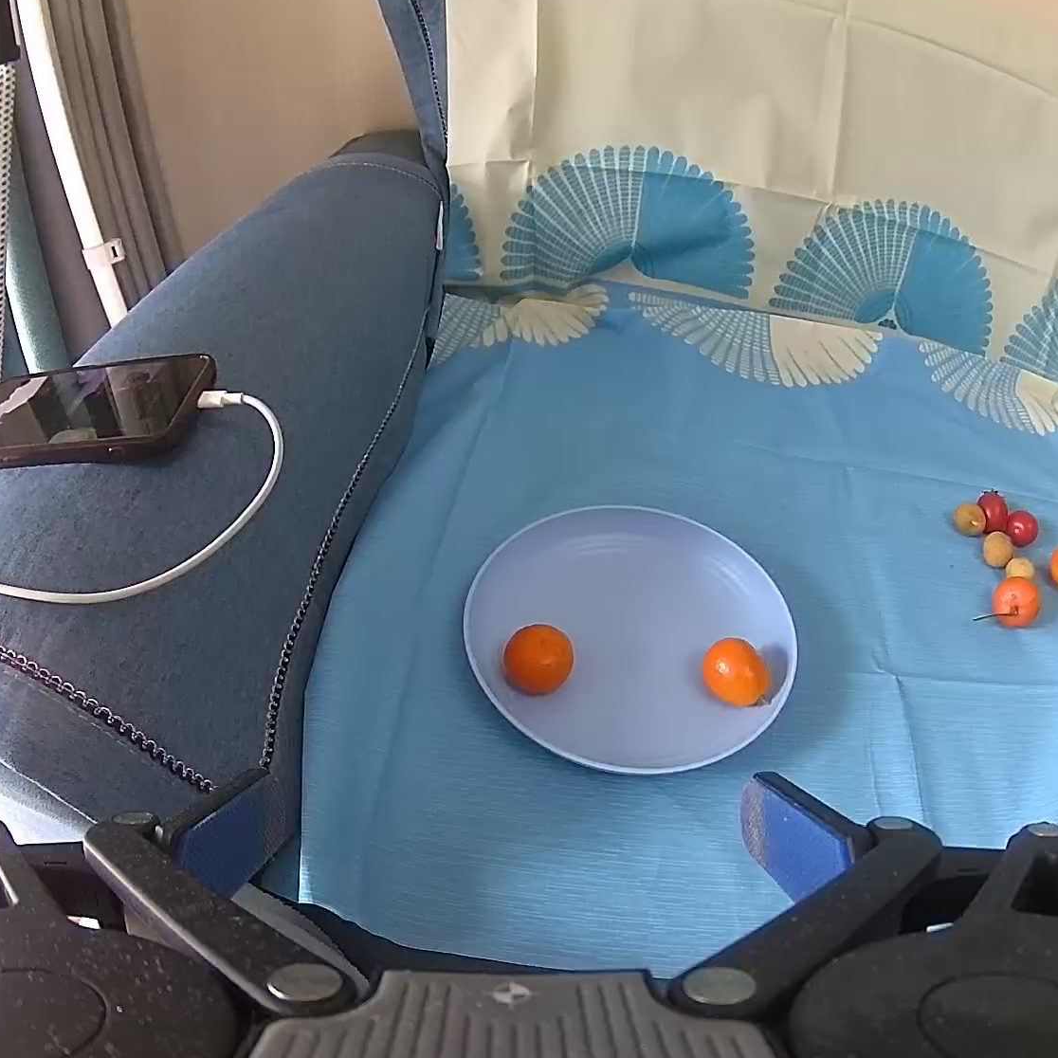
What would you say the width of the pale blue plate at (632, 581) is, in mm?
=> 200 mm
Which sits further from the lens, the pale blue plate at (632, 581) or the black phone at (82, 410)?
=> the pale blue plate
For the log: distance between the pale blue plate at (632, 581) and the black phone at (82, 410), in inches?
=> 13.6 in
